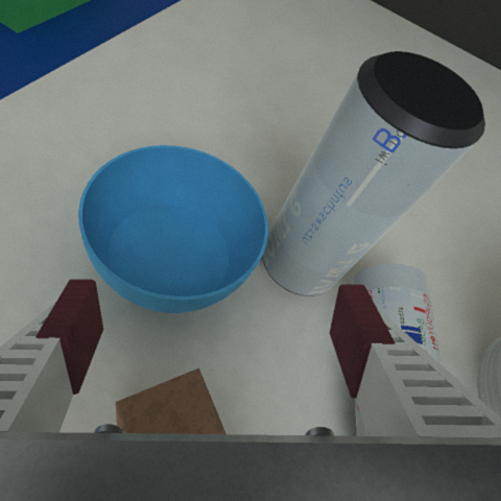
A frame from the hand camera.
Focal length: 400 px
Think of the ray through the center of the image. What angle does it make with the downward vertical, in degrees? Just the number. 36
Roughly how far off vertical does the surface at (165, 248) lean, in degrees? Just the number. 90
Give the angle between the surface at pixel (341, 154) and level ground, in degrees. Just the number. 90
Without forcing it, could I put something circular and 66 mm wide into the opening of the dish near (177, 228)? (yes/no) yes
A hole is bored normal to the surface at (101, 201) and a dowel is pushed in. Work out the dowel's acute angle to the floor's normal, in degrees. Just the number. 76
